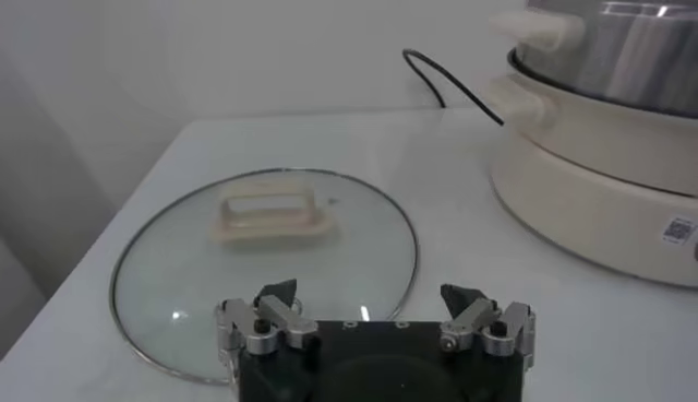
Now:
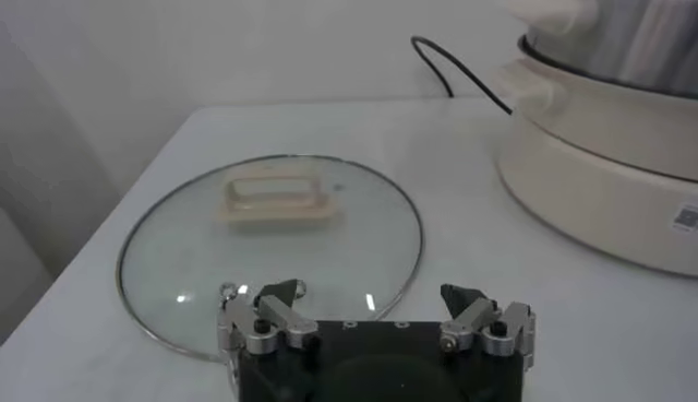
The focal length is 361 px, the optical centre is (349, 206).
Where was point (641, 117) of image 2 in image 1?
[629, 132]
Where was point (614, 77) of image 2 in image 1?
[601, 93]
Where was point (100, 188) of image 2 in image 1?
[94, 203]
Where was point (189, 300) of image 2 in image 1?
[184, 318]
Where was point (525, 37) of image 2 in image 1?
[514, 53]
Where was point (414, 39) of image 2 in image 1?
[406, 52]
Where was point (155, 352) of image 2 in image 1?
[149, 374]
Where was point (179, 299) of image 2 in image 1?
[174, 317]
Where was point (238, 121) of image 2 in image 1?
[232, 135]
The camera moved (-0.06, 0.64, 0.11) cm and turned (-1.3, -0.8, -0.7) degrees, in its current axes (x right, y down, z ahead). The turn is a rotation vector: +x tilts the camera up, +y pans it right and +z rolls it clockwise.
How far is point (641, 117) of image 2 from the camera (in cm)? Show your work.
In image 1: (629, 132)
Lens distortion: small
With the camera's turn undone = (629, 132) rotated by (1.3, 0.8, 0.7) degrees = (640, 126)
Disparity in y = 126 − 117 = 9 px, too small to triangulate
Depth by eye ≈ 25.2 cm
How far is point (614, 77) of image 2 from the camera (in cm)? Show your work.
In image 1: (601, 93)
Lens distortion: small
With the camera's turn undone = (601, 93) rotated by (1.3, 0.8, 0.7) degrees = (612, 86)
Disparity in y = 86 − 77 = 9 px, too small to triangulate
Depth by eye ≈ 25.6 cm
